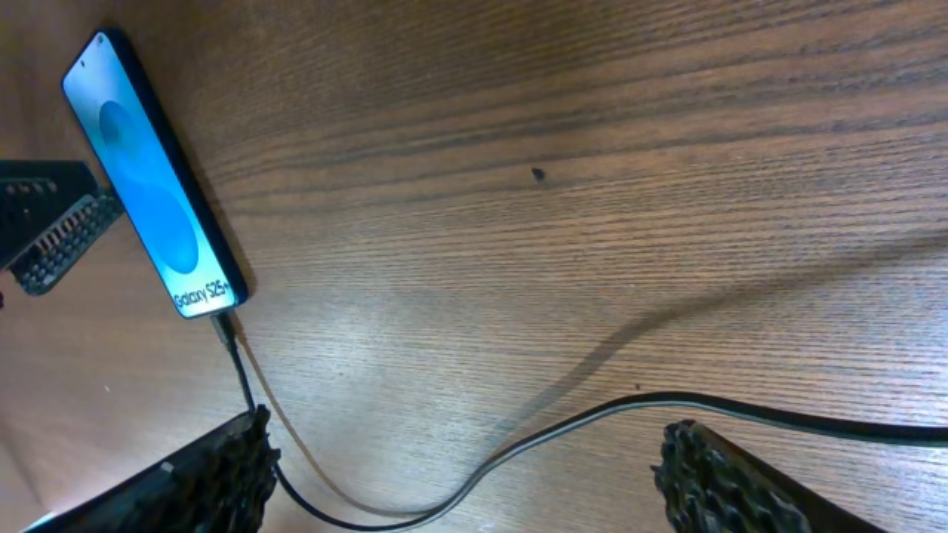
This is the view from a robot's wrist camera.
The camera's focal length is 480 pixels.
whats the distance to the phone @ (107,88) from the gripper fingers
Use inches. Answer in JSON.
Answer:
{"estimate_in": 11}
